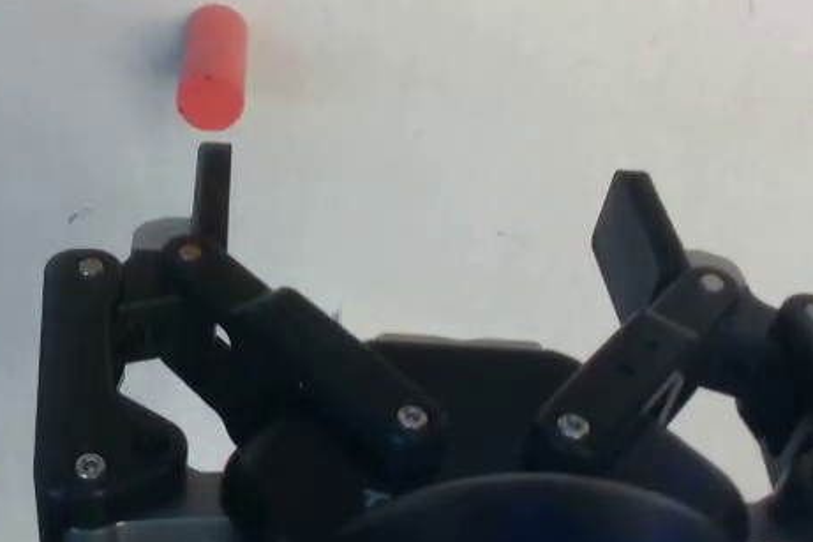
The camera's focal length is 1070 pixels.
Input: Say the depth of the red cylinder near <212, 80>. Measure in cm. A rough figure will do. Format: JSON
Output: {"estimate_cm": 45}
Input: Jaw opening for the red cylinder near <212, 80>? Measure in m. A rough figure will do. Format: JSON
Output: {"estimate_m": 0.03}
